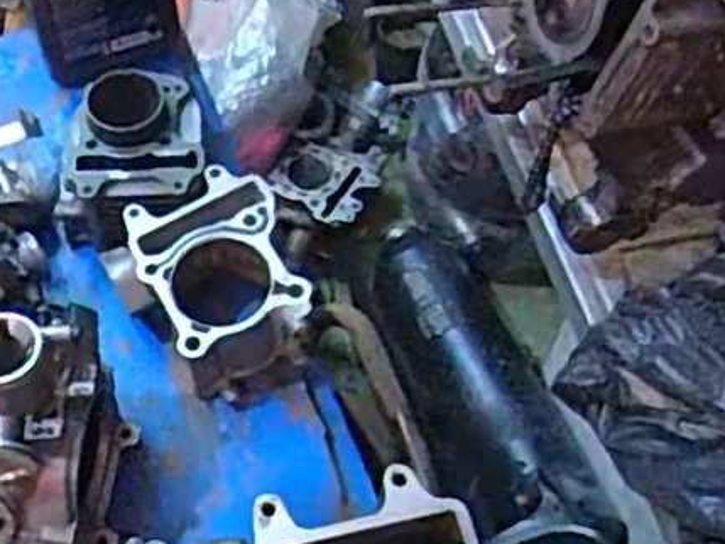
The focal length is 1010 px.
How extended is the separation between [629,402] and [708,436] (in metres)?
0.05

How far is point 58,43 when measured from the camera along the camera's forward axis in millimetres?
765

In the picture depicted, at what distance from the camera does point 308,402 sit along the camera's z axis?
675 mm

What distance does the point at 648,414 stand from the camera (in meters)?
0.64

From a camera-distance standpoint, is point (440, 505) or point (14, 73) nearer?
point (440, 505)

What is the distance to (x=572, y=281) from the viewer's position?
71.5 cm

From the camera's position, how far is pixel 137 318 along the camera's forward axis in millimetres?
695

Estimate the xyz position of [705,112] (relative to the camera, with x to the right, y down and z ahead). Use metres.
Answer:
(0.200, -0.095, 0.634)

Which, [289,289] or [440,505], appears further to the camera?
[289,289]

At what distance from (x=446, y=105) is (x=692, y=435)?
543 millimetres

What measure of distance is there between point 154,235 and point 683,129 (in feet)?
1.10

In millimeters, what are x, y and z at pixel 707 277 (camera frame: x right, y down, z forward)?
(209, 4, 659)

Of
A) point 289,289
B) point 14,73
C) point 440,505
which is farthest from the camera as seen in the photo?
point 14,73

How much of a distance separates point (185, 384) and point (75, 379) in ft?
0.44

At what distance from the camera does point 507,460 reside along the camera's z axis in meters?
1.04

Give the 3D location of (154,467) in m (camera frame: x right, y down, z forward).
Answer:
(-0.137, 0.128, 0.647)

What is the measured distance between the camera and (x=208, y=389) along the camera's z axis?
0.67 metres

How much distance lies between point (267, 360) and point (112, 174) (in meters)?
0.17

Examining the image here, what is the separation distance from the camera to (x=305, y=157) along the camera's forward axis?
4.080 ft

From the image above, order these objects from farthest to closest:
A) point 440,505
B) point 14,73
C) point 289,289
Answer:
point 14,73
point 289,289
point 440,505

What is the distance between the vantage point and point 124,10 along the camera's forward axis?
2.508 ft

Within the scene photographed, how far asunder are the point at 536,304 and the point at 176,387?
26.26 inches
